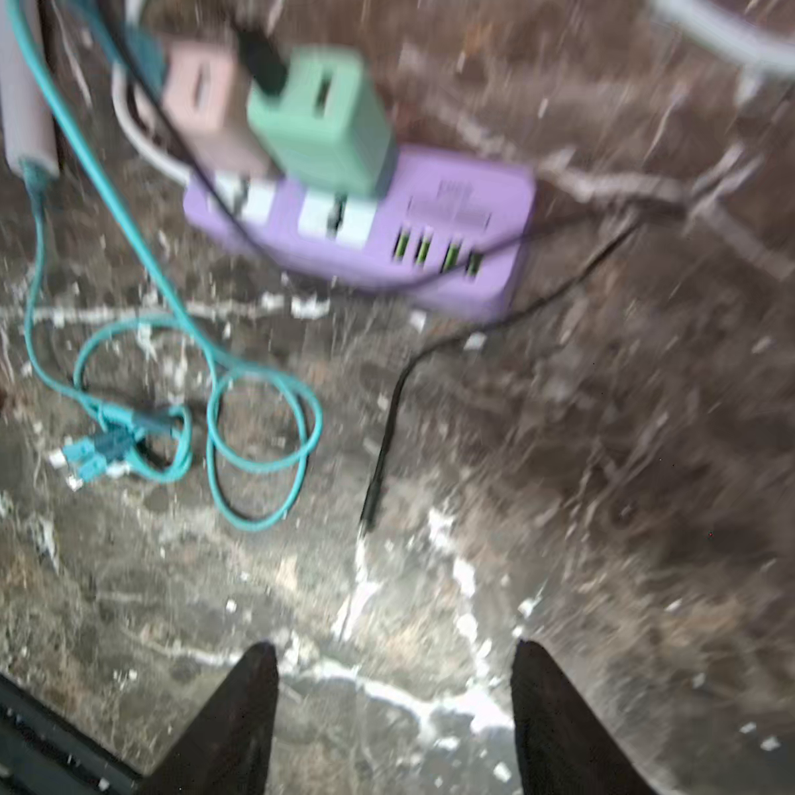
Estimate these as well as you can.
Input: closest to fingertips? the pink adapter at 204,95 / the green adapter at 322,116
Output: green adapter
